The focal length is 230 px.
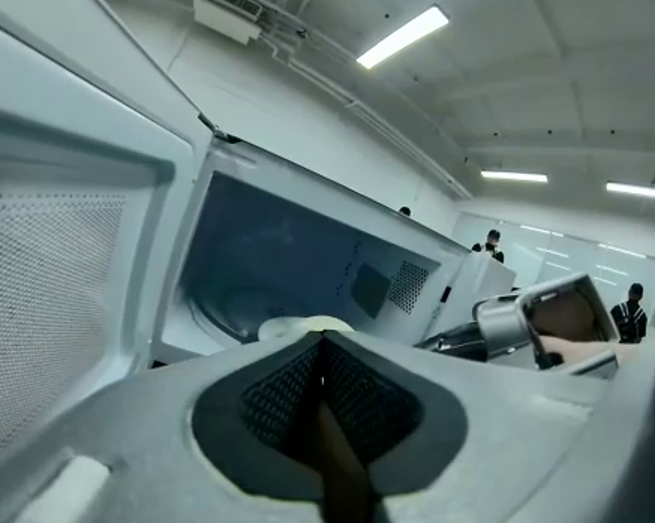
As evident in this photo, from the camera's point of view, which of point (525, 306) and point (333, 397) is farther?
point (525, 306)

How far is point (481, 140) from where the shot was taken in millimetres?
3634

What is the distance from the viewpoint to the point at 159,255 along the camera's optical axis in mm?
144

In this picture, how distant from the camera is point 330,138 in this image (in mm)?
3338

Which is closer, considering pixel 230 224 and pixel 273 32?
pixel 230 224

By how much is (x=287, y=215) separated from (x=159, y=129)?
381 mm

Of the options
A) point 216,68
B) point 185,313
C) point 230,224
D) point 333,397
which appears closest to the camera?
point 333,397

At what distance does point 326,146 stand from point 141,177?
372.9cm

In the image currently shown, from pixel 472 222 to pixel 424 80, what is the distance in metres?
3.260

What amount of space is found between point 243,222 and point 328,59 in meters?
3.650

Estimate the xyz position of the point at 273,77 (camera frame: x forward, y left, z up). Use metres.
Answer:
(2.696, 0.845, 2.780)

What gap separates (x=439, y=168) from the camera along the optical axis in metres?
3.942

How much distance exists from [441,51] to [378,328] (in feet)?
12.339

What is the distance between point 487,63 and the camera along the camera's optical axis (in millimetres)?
1964

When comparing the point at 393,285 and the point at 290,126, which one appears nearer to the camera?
the point at 393,285

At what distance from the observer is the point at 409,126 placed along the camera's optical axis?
3428 millimetres

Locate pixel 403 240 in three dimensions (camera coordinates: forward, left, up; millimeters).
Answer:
(246, -86, 22)

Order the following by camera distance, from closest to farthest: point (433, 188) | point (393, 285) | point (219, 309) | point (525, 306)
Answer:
1. point (525, 306)
2. point (219, 309)
3. point (393, 285)
4. point (433, 188)

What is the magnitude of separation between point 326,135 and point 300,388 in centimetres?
382.2

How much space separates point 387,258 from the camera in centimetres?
38.7

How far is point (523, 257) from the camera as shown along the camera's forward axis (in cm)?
361.4

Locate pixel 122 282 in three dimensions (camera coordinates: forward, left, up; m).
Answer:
(0.121, 0.135, -0.019)

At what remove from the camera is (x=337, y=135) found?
3.366 metres
